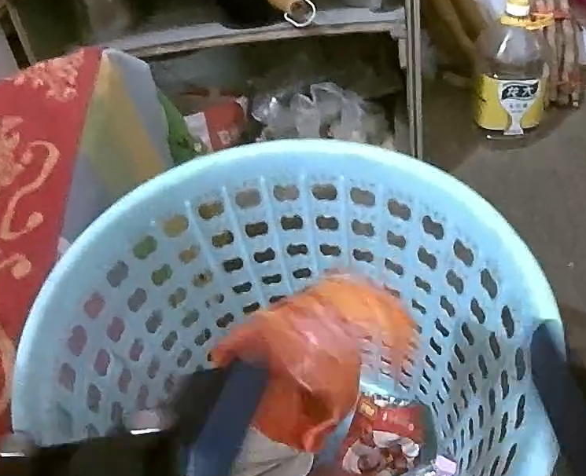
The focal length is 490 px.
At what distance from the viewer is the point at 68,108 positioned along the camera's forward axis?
400 millimetres

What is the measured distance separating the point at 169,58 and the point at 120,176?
1.996ft

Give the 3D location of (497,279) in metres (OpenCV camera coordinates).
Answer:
(0.097, 0.021, 0.216)

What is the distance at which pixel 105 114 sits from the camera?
426 millimetres

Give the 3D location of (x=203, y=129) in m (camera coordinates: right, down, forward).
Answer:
(-0.187, -0.216, 0.958)

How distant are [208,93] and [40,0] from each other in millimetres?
428

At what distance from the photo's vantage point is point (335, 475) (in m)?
0.307

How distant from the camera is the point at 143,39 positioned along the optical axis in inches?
33.11

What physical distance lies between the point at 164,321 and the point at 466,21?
94.8 cm

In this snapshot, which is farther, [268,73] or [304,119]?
[268,73]

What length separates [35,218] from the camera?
0.300 meters

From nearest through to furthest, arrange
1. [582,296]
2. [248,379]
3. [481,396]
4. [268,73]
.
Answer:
[248,379]
[481,396]
[582,296]
[268,73]

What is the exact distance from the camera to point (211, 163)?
0.903 feet

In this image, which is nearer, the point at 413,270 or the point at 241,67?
the point at 413,270

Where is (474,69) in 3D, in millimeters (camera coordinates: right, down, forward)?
(377, -359, 930)

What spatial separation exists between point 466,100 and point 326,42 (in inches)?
15.09

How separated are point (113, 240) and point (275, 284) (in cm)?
12.6

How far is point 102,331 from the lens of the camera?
0.260m

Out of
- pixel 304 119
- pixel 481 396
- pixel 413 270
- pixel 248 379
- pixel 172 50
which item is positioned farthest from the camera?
pixel 304 119

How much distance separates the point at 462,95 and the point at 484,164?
0.253m

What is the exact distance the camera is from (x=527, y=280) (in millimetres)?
190

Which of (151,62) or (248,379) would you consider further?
(151,62)

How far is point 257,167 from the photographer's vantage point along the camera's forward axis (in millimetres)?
280
